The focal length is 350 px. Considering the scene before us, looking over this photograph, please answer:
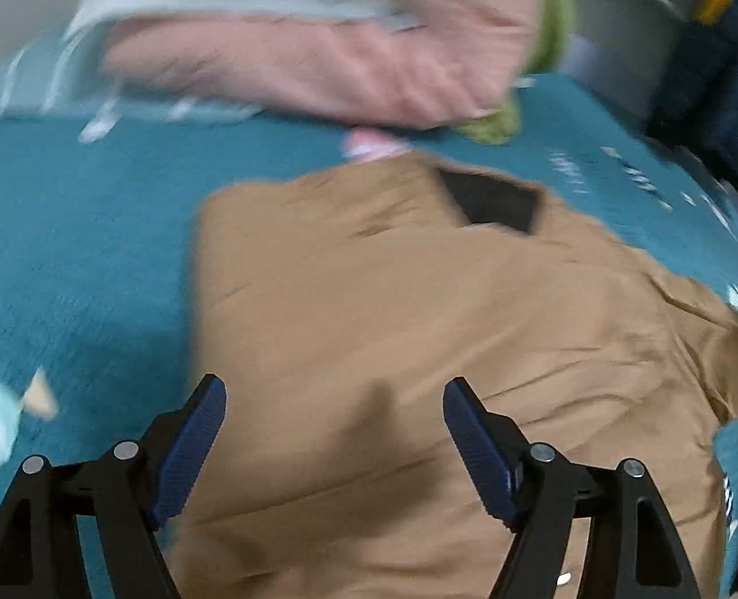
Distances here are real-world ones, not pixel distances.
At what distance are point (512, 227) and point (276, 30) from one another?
28.3 centimetres

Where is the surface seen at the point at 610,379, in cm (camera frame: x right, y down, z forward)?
(17.4, 5.8, 20.2)

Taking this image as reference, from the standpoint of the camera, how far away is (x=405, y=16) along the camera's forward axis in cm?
26.3

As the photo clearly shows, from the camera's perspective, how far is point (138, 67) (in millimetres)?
250

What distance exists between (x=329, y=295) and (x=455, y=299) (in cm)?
7.3

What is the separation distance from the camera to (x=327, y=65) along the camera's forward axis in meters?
0.272

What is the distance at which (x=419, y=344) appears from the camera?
0.588 feet

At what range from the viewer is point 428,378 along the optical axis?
17.1cm

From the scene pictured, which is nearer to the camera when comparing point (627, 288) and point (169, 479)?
point (169, 479)

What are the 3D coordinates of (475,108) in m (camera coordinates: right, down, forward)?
(0.110, -0.188, 0.300)

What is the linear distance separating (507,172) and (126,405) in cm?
41.3

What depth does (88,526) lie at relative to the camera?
0.115m

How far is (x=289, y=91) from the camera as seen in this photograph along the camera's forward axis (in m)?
0.289

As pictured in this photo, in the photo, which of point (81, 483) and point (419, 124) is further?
point (419, 124)

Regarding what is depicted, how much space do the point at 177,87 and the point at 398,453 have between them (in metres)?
0.392

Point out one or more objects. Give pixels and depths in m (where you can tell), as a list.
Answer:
- pink garment (335, 46): 0.264 m
- light green garment (553, 28): 0.335 m
- dark blue quilted garment (737, 91)
- tan garment (421, 349): 0.178 m
- teal blanket (48, 263): 0.189 m

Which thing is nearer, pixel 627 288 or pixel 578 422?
pixel 578 422

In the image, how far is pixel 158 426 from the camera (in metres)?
0.077
